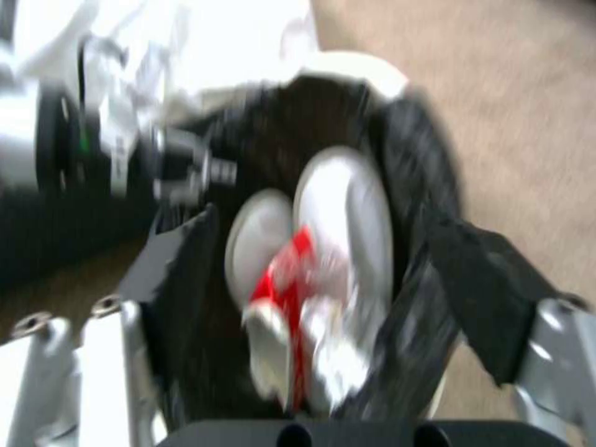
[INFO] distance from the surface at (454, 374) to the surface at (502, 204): 0.408 metres
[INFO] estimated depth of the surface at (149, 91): 0.458 metres
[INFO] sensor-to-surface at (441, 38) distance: 1.295 metres
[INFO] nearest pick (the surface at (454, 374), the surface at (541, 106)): the surface at (454, 374)
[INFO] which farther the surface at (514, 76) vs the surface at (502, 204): the surface at (514, 76)
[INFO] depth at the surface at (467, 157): 0.910 metres
